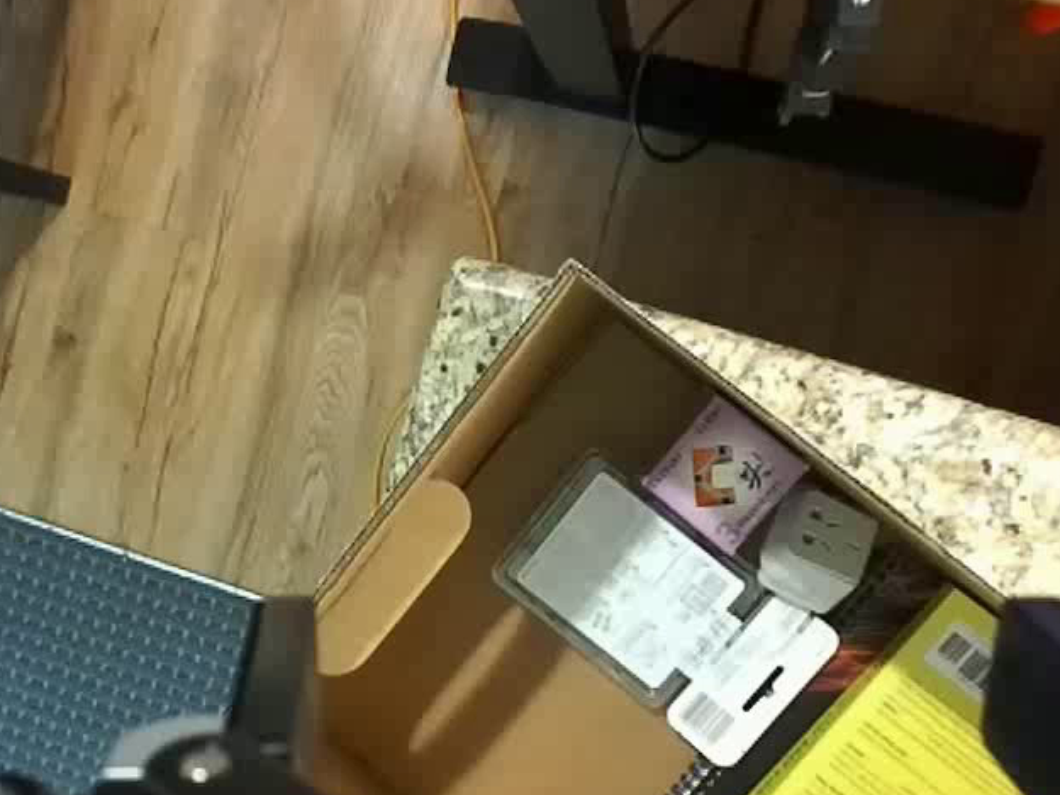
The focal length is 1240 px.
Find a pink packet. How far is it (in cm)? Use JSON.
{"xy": [723, 468], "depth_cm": 64.3}
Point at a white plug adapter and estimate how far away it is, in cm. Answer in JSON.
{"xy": [816, 551], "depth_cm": 65.1}
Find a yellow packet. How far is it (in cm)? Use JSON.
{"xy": [889, 777], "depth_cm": 67.0}
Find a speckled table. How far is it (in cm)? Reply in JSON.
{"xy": [475, 326], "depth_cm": 70.8}
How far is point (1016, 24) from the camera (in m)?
1.409
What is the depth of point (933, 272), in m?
1.472
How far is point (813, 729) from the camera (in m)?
0.690
